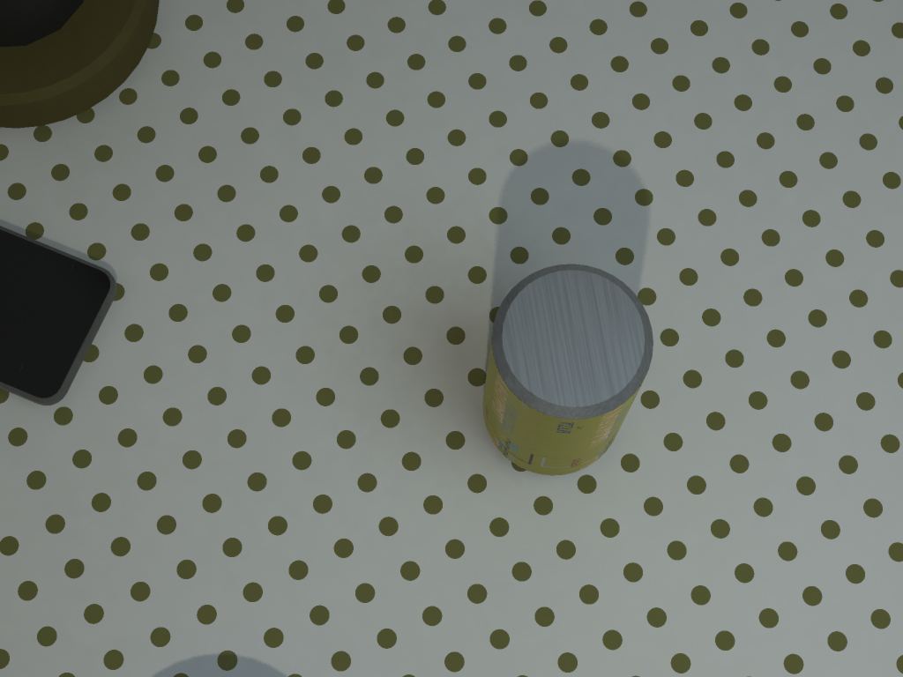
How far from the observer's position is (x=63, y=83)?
2.558ft

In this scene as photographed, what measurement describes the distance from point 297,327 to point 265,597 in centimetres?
13.0

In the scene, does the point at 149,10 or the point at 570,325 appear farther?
the point at 149,10

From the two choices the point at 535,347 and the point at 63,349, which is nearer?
the point at 535,347

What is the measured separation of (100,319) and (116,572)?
0.121 meters

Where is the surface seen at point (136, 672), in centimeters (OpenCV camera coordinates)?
(-14.3, 15.2, 73.5)

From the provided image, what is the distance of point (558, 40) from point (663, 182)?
3.65 inches

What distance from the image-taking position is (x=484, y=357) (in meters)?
0.779

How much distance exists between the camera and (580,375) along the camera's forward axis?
65.1cm

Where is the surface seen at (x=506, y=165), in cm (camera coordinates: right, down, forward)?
(2.8, -8.7, 80.7)

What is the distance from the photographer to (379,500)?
2.491 ft

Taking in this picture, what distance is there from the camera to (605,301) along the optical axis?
660 millimetres

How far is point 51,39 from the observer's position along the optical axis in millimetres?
785

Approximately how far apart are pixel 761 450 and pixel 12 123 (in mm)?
399

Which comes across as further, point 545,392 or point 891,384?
point 891,384

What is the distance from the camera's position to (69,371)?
76.6 centimetres

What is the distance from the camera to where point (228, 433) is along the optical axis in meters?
0.767
